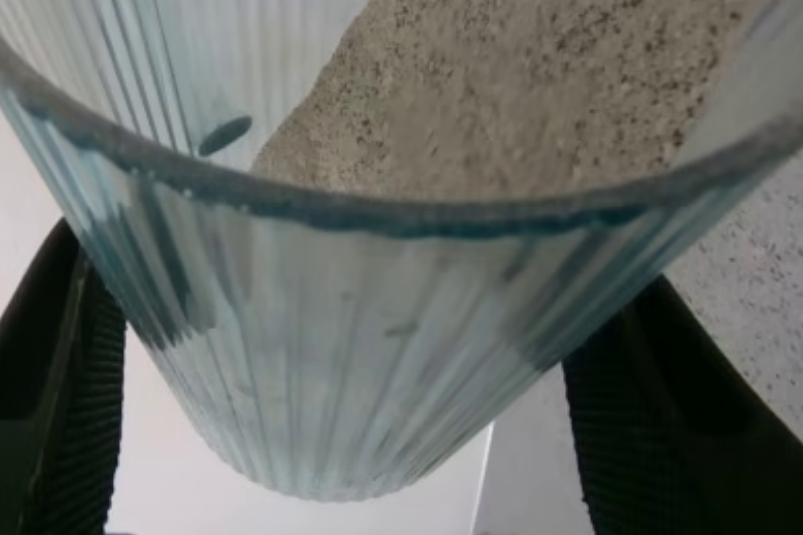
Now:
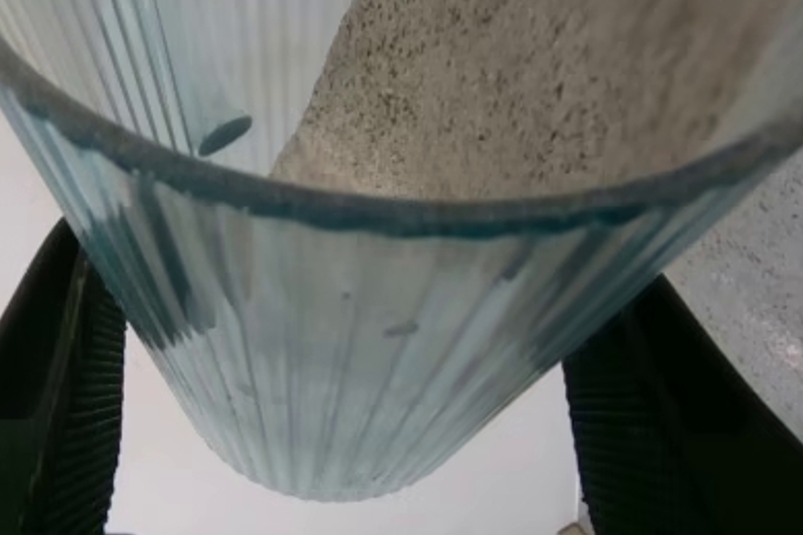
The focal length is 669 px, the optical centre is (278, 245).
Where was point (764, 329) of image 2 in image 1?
hidden
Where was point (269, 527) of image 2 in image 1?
[171, 529]
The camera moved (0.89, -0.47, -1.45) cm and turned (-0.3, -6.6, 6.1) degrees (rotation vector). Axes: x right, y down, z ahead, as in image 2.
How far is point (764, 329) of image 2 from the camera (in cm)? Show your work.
In image 1: hidden, so can't triangulate
Estimated depth ~ 31.2 cm
